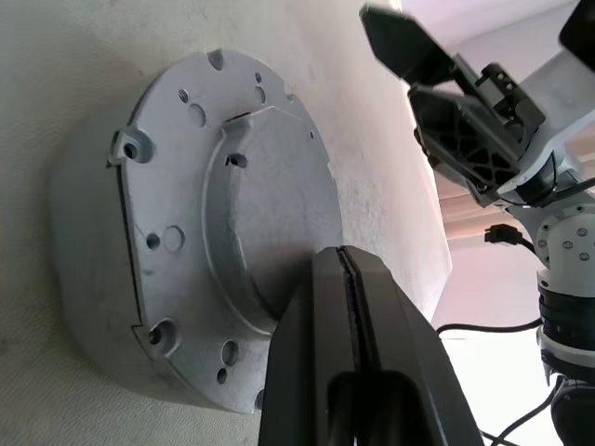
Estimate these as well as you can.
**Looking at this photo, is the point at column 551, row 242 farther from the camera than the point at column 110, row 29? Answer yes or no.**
yes

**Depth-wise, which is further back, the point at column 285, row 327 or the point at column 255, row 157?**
the point at column 255, row 157

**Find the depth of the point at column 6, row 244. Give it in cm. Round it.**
8 cm

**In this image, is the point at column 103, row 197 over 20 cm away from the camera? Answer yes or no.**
no

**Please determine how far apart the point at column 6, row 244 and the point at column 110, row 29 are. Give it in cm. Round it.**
8 cm

